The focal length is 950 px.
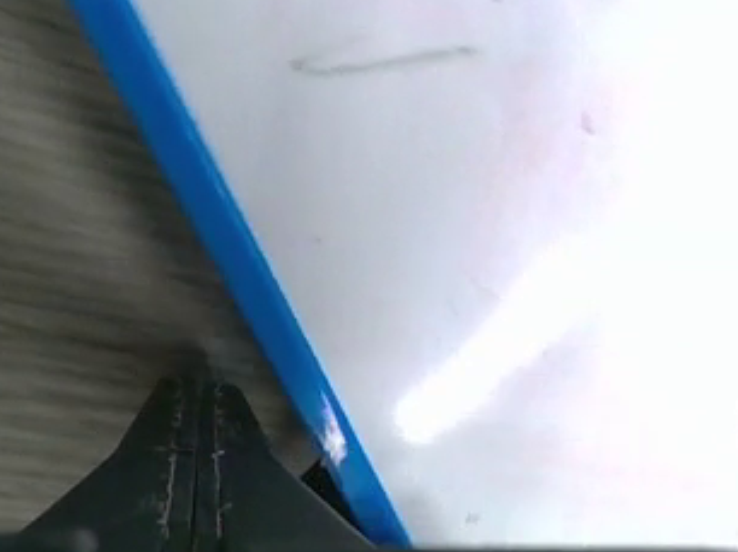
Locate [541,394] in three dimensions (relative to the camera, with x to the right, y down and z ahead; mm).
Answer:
(31, 22, 181)

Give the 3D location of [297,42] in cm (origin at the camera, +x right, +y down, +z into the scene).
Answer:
(-1.1, -3.4, 13.7)

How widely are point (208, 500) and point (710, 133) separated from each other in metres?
0.12

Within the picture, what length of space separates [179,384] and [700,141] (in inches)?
3.99

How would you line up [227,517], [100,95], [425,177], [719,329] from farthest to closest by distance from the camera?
[719,329]
[425,177]
[100,95]
[227,517]

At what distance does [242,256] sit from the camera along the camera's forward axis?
13.9cm

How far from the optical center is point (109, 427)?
5.72 inches

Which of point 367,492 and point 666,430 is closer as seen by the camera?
point 367,492

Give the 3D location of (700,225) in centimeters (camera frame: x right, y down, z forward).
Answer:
(6.0, -0.9, 18.4)

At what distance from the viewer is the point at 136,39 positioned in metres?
0.12

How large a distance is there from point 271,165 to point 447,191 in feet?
0.10

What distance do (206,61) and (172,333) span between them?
42 millimetres

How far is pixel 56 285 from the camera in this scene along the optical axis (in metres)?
0.13

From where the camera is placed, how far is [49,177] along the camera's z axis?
5.01 inches

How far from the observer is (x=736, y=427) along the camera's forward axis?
0.681 ft

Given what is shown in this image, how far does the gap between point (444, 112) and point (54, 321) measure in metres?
0.07

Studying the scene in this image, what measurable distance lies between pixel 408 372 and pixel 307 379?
0.02 metres

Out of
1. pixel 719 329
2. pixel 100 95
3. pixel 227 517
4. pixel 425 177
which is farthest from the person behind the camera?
pixel 719 329

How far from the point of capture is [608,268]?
0.18 meters

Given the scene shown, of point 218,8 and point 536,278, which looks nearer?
point 218,8

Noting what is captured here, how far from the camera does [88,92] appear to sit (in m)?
0.13

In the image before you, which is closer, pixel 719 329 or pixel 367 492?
pixel 367 492

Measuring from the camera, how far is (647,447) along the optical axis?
0.20m
